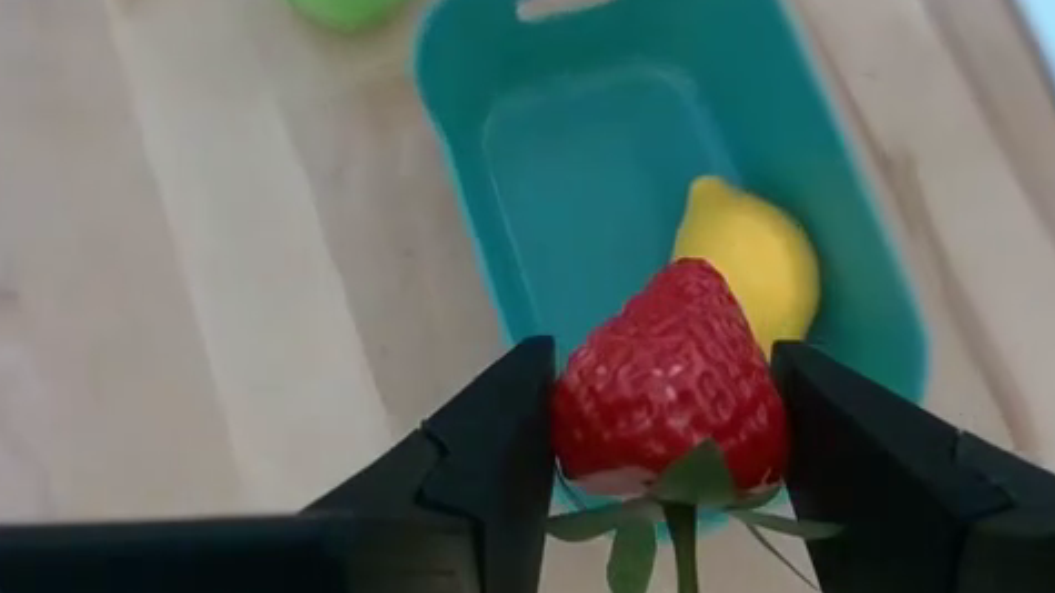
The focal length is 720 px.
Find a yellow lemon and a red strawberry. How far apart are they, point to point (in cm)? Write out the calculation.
Yellow lemon: at (758, 258), depth ≈ 19.9 cm
Red strawberry: at (669, 383), depth ≈ 8.6 cm
Offset in the image plane ≈ 3.7 cm
Depth offset = 19.9 − 8.6 = 11.3 cm
Total distance = √(offset in the image plane² + depth offset²) = √(3.7² + 11.3²) = 11.9 cm
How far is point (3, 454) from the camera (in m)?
0.208
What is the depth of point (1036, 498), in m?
0.061
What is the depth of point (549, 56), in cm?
22.9
